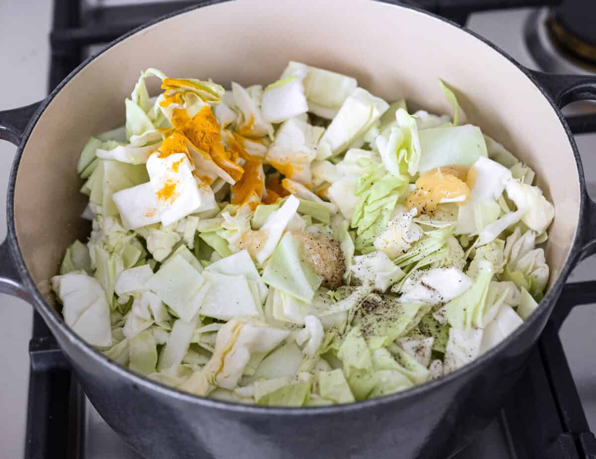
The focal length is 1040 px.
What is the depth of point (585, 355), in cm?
54.3
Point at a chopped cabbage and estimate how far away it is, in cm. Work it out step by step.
Location: (298, 240)
Edge pixels: (73, 244), (545, 240)
Span in pixels = sqrt((545 - 73)^2 + (244 - 240)^2) = 472 px
Physical span ≈ 23.5 cm
Depth = focal length * physical span / span in pixels = 1040 * 23.5 / 472 = 51.8 cm
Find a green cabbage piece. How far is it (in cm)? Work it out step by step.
Location: (375, 204)
Edge pixels: (359, 251), (385, 174)
Span in pixels = sqrt((385 - 359)^2 + (251 - 174)^2) = 81 px
Physical span ≈ 4.1 cm
Depth = focal length * physical span / span in pixels = 1040 * 4.1 / 81 = 52.6 cm
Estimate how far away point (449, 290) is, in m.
0.487
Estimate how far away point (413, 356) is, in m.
0.468
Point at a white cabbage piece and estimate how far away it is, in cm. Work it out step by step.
Location: (233, 354)
Edge pixels: (188, 391), (269, 325)
Span in pixels = sqrt((269 - 188)^2 + (391 - 325)^2) = 104 px
Physical span ≈ 4.8 cm
Depth = focal length * physical span / span in pixels = 1040 * 4.8 / 104 = 48.0 cm
